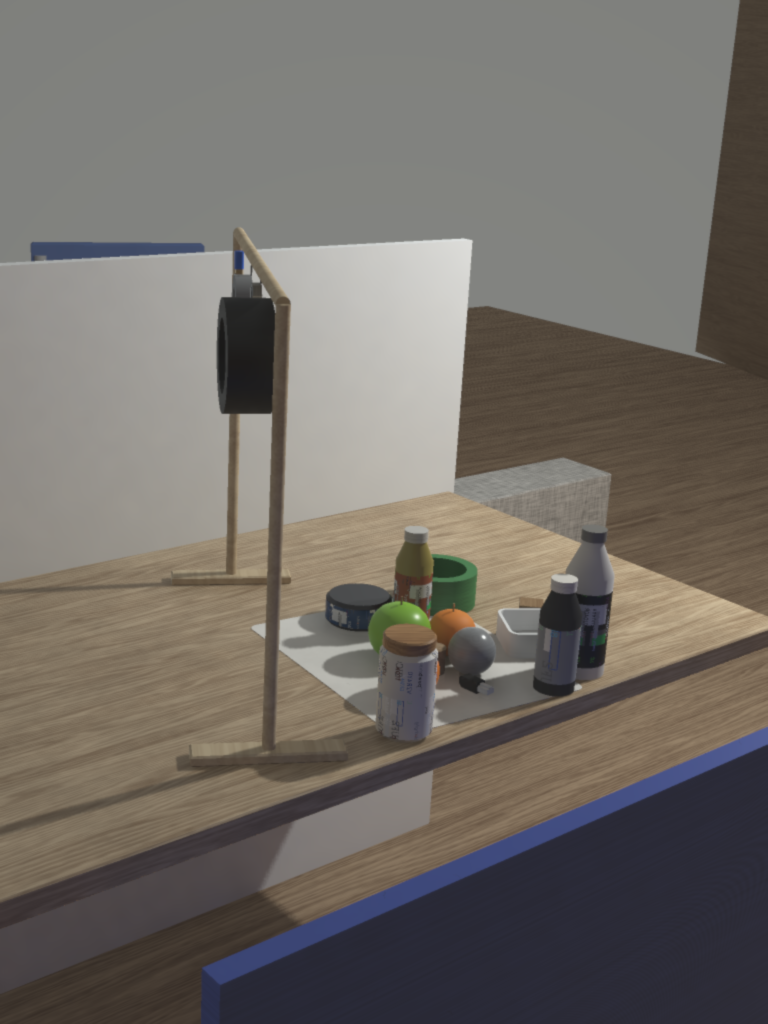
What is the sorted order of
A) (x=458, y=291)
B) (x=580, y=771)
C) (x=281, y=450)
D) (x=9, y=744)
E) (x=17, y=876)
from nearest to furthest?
1. (x=17, y=876)
2. (x=281, y=450)
3. (x=9, y=744)
4. (x=458, y=291)
5. (x=580, y=771)

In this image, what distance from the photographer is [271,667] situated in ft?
4.577

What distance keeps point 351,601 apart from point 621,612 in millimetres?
376

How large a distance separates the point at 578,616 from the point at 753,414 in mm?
4379

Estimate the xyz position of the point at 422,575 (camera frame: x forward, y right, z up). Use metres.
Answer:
(1.731, 0.048, -0.079)

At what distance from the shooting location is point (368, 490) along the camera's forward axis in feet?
7.307

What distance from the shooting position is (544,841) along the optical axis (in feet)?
3.304

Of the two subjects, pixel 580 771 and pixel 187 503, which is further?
pixel 580 771

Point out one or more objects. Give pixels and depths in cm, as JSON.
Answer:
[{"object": "bottle", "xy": [558, 638], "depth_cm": 158.6}]

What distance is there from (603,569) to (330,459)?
65.1cm

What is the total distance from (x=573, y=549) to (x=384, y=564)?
0.303 meters

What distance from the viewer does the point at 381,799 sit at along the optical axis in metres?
2.450

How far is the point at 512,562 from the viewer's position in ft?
6.663

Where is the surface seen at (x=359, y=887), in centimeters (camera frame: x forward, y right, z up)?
(234.4, -4.1, -62.9)

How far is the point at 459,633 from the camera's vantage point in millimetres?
1638

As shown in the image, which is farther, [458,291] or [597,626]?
[458,291]

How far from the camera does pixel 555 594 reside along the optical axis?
158.5 centimetres

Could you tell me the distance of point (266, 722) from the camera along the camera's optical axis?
1.415 meters
